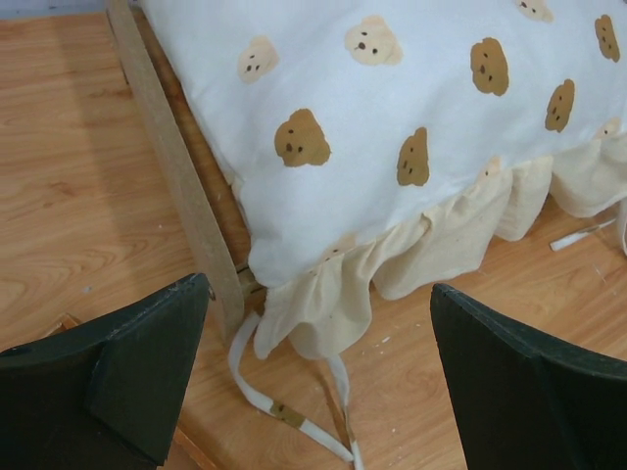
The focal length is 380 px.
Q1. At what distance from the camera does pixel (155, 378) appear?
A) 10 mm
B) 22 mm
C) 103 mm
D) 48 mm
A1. C

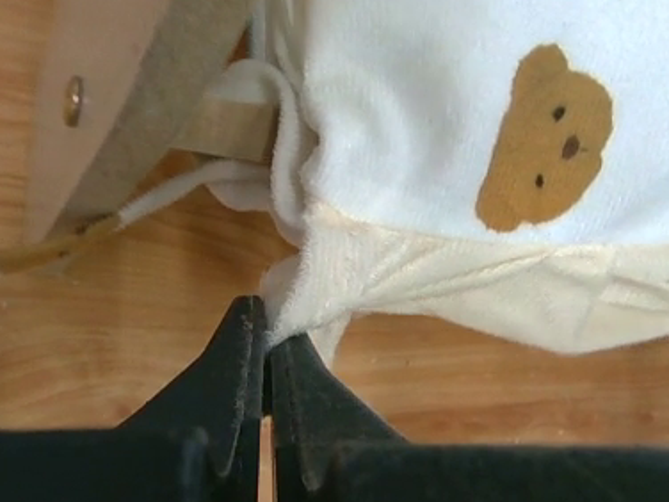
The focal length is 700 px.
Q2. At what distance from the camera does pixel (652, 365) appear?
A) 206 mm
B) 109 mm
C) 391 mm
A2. C

